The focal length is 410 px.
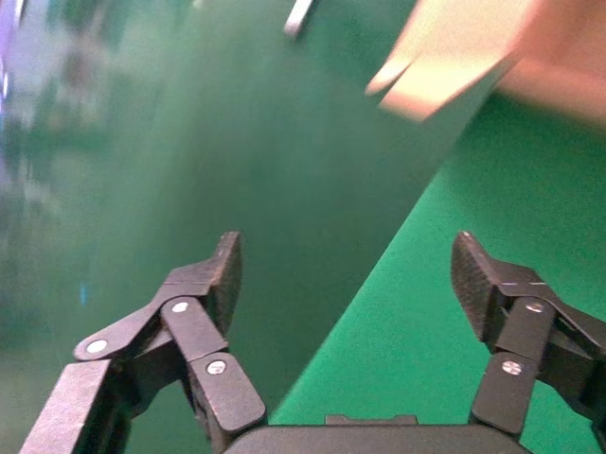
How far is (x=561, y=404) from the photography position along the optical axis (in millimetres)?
255

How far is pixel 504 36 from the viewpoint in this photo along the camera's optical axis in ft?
0.945

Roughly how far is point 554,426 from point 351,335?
0.559ft

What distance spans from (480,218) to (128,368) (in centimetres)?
26.6

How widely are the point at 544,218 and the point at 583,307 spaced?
2.45 inches

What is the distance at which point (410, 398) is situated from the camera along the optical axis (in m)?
0.329

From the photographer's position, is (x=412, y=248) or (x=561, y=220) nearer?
(x=561, y=220)

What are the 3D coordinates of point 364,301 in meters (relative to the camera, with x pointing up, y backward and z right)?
(-0.067, -0.368, 0.055)

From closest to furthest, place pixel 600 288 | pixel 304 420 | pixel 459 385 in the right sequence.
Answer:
pixel 600 288 → pixel 459 385 → pixel 304 420

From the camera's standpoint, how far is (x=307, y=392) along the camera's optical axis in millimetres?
407

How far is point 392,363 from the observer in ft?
1.128

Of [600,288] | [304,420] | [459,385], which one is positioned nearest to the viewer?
[600,288]

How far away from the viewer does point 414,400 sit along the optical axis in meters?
0.327

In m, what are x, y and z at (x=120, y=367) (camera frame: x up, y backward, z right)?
(-0.035, -0.102, -0.045)

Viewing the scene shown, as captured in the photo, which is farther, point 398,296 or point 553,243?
point 398,296

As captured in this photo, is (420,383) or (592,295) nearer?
(592,295)

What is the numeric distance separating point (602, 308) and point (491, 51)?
191 millimetres

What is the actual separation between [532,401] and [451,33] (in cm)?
27.8

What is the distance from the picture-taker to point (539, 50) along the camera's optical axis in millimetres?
251

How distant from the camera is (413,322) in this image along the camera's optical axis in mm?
333

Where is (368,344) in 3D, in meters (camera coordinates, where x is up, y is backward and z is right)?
(-0.105, -0.361, 0.058)

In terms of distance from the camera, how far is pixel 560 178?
0.264 metres

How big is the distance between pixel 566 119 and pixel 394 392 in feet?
0.799
